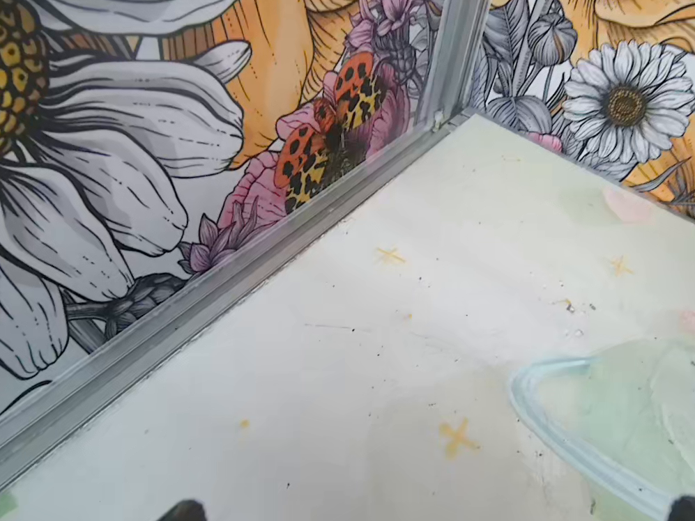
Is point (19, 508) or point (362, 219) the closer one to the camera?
point (19, 508)

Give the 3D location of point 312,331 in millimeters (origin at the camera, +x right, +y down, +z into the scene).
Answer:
(-18, 40, 297)

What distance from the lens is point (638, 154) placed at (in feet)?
1.502

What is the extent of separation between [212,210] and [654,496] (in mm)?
328

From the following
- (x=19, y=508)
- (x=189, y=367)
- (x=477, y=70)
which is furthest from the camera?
(x=477, y=70)

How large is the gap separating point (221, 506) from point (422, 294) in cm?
16.6

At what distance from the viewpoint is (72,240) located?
28.0cm

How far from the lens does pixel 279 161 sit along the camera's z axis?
38.8 cm

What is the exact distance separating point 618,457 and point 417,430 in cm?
12.0

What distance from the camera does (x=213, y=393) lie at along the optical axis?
0.266 m

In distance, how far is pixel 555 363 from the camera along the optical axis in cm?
29.1

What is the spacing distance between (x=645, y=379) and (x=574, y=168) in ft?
0.800

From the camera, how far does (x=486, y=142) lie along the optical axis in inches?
18.58

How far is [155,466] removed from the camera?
9.43 inches

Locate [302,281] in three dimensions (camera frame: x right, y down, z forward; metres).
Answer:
(-0.026, 0.013, 0.323)

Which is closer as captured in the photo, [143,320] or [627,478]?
[627,478]

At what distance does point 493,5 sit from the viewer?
1.603ft

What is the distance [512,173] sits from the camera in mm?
437

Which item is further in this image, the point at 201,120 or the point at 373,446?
the point at 201,120

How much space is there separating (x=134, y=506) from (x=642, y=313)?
33.8 cm

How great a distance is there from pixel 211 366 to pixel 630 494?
0.241 metres

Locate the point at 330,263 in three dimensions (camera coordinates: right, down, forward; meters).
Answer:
(-0.009, 0.002, 0.335)

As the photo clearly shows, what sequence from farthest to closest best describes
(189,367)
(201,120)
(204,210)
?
(204,210)
(201,120)
(189,367)
